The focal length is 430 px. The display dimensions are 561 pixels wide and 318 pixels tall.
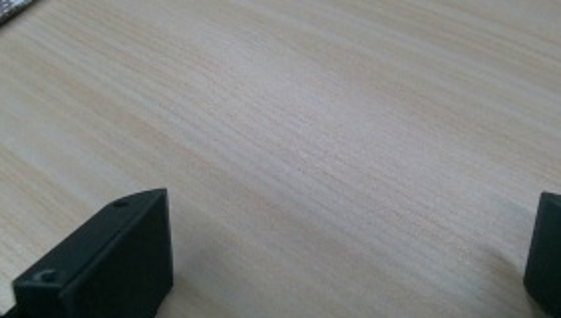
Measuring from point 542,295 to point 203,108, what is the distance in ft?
0.32

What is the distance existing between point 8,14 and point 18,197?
7.1 cm

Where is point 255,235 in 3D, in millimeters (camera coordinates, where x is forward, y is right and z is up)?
(106, -6, -19)

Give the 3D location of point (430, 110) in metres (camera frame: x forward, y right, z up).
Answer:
(0.123, 0.043, 0.014)

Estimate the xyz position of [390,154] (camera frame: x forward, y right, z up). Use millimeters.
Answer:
(116, 30, 1)

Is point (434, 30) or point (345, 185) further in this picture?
point (434, 30)

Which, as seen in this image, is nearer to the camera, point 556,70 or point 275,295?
point 275,295

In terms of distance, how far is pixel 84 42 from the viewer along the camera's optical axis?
0.470 feet

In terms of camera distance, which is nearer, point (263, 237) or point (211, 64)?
point (263, 237)

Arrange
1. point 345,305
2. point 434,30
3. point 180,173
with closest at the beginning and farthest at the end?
point 345,305
point 180,173
point 434,30

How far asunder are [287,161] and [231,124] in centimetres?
2.0

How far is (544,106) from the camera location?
12.2 centimetres

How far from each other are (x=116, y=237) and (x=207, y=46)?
89 millimetres

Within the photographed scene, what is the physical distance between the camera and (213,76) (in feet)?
0.44

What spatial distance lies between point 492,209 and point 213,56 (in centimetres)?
9.2

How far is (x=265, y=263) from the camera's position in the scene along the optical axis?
0.10 metres

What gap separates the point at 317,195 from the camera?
11.1 cm

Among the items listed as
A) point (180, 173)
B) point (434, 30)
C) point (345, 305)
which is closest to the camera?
point (345, 305)

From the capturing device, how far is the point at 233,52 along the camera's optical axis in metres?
0.14

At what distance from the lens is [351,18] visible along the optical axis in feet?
0.47

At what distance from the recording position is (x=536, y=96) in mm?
124

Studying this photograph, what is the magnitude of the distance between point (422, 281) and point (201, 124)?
0.07m

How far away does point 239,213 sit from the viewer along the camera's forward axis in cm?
11.0
